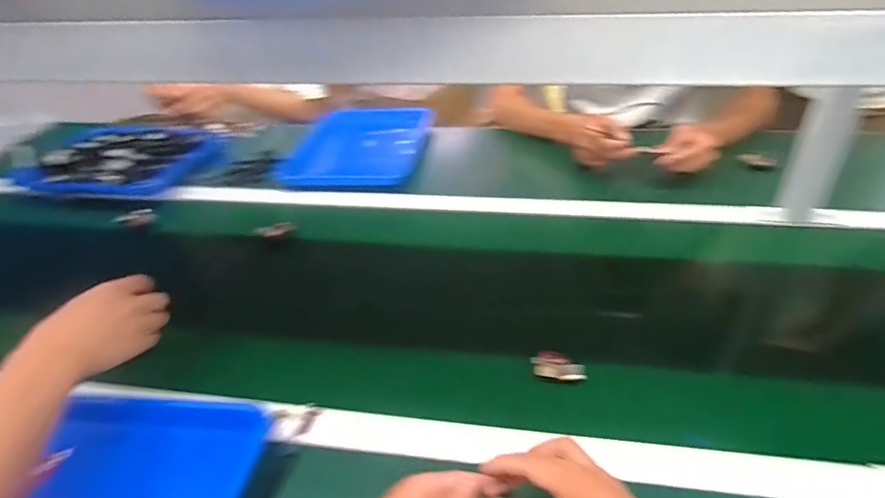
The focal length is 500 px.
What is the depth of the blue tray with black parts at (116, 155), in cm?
105.8
